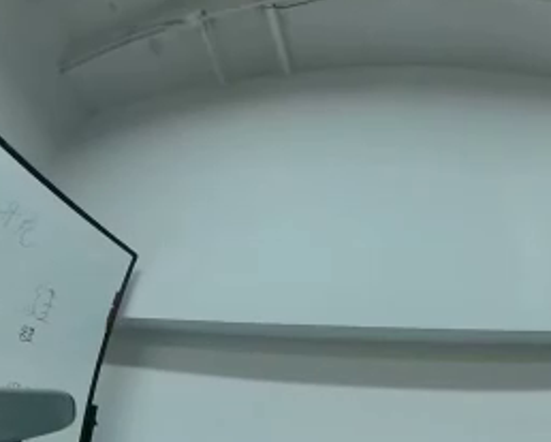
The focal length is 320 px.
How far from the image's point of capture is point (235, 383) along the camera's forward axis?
1.037 m

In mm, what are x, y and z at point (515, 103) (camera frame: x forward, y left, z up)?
(1316, -1109, 650)

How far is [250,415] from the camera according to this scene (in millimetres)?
948

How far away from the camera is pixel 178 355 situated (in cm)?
118.4

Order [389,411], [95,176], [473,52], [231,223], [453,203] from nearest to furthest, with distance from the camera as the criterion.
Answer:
[389,411] < [453,203] < [231,223] < [473,52] < [95,176]

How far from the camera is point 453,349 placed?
85.5 cm

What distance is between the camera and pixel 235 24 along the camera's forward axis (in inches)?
73.31

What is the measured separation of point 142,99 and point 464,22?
7.011ft

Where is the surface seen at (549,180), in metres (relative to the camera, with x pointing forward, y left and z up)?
(0.972, -1.012, 0.220)

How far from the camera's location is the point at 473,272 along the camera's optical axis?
84.4 cm

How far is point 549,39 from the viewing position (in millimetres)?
1298

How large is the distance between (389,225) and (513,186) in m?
0.509

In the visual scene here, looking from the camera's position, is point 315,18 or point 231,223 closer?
point 231,223

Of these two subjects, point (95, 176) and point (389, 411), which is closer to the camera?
point (389, 411)

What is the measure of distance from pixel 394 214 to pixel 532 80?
1.296 metres

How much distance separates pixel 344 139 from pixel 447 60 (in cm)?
87.4

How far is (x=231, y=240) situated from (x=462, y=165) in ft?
3.032

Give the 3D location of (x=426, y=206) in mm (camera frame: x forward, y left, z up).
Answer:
(1058, -514, 70)

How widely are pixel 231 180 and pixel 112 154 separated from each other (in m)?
1.031

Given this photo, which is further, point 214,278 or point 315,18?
point 315,18

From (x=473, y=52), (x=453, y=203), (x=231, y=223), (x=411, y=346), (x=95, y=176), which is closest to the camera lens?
(x=411, y=346)

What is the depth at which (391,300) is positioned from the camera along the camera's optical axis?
0.875 m

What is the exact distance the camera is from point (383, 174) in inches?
47.85
